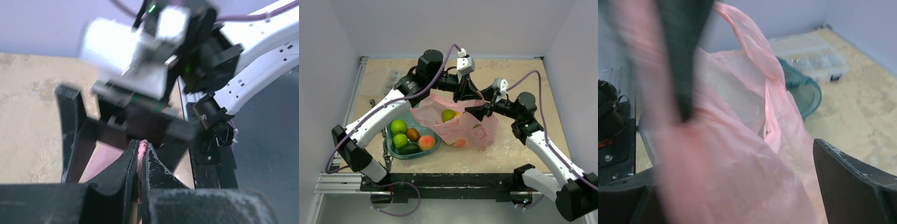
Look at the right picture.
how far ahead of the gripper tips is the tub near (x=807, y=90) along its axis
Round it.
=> Roughly 29 centimetres ahead of the tips.
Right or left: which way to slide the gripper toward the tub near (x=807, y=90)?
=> From what I can see, right.
